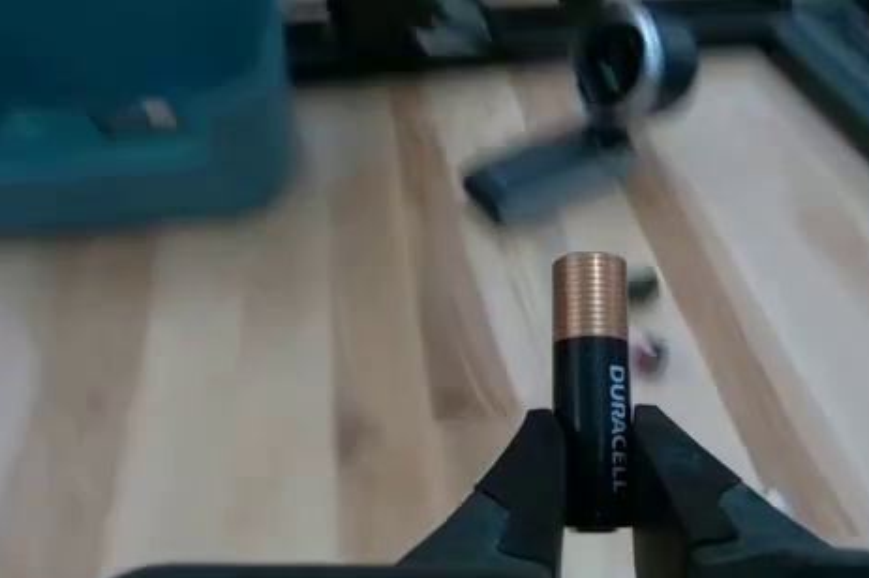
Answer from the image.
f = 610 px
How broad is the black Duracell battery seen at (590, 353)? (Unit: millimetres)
about 13 mm
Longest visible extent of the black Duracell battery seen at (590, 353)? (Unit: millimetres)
about 48 mm
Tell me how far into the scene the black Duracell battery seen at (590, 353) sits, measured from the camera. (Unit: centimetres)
about 10.3 cm
